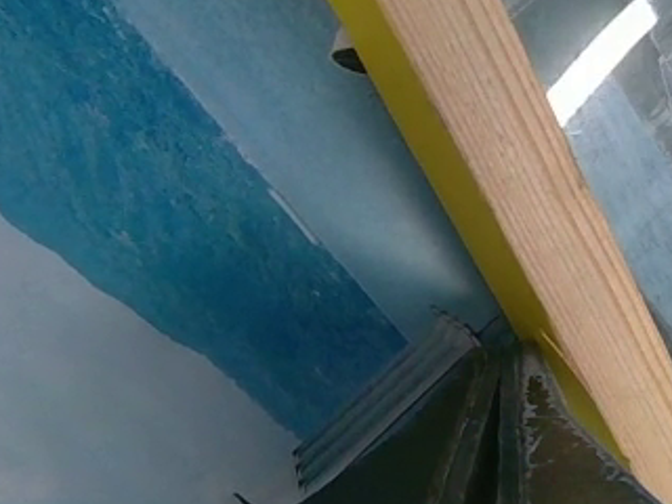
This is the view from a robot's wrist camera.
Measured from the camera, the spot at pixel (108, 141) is 12.6 cm away.
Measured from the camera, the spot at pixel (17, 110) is 12.2 cm away.
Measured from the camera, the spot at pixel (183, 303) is 13.5 cm away.
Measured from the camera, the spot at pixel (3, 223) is 12.5 cm away.
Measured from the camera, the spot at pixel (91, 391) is 13.4 cm away.
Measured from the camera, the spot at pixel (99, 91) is 12.4 cm away.
